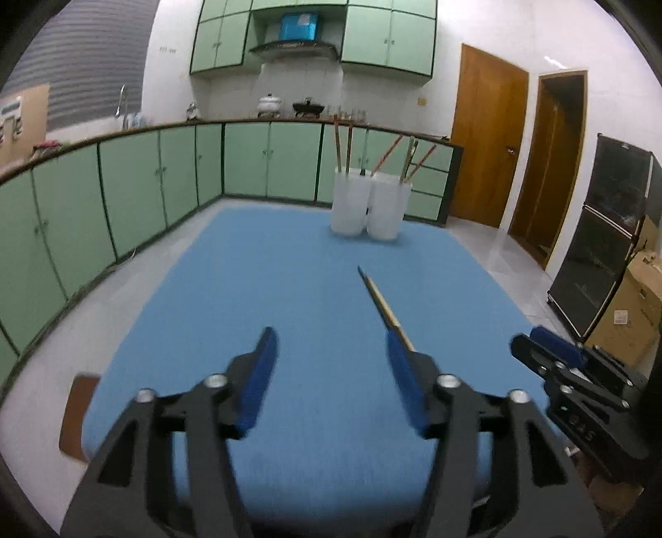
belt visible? No.
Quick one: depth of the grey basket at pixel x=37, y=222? I can't answer that: there isn't a grey basket in the photo.
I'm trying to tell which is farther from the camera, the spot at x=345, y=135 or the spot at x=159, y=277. The spot at x=345, y=135.
